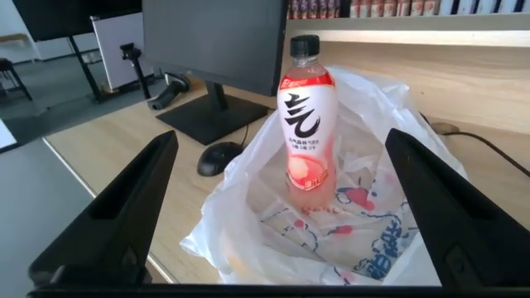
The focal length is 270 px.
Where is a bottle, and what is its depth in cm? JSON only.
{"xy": [308, 102], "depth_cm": 27.6}
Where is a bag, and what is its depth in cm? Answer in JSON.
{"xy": [349, 242], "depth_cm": 30.4}
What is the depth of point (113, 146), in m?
0.600
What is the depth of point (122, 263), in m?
0.073
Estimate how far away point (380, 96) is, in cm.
34.1
